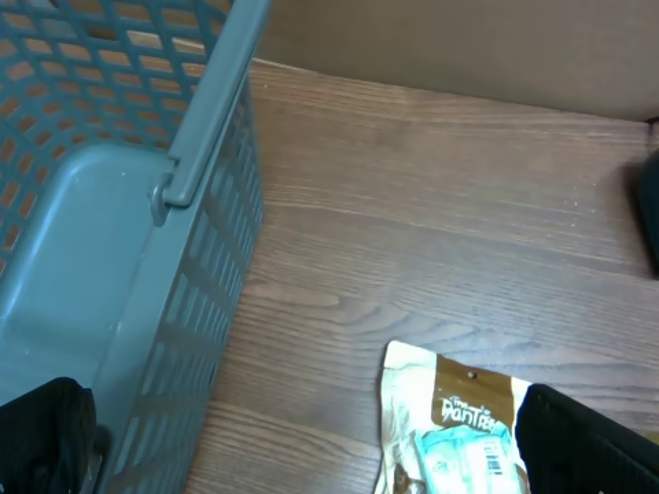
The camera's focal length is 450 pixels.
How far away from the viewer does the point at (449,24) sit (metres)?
0.432 m.
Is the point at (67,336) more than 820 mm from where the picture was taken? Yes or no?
No.
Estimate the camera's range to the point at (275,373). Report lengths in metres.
0.415 m.
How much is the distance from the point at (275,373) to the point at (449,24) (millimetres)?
371 mm.
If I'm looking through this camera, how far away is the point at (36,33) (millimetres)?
328 mm.
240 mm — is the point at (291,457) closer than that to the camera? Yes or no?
No.
